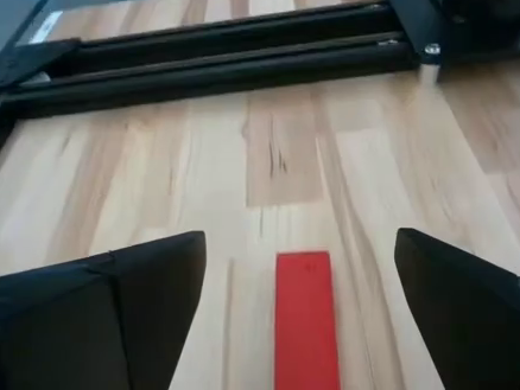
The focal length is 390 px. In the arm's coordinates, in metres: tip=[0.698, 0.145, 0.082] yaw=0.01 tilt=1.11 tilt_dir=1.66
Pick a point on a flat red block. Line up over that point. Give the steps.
Flat red block: at (304, 318)
Where the gripper would land: (312, 332)
Error right in the image ≈ -0.003 m
Error up in the image ≈ 0.005 m
Image right, in the arm's axes = (cos(yaw), sin(yaw)) = (cos(0.01), sin(0.01)) = (1.000, 0.010)
Image up, in the arm's axes = (-sin(yaw), cos(yaw)) = (-0.010, 1.000)
Move = error right · image right + error up · image up = -0.003 · (1.000, 0.010) + 0.005 · (-0.010, 1.000) = (-0.003, 0.005) m
New position = tip + move = (0.698, 0.145) + (-0.003, 0.005) = (0.695, 0.150) m
Length of the move = √((-0.003)² + 0.005²) = 0.006 m
Lined up before moving (within 0.02 m)? 0.006 < 0.02, so yes
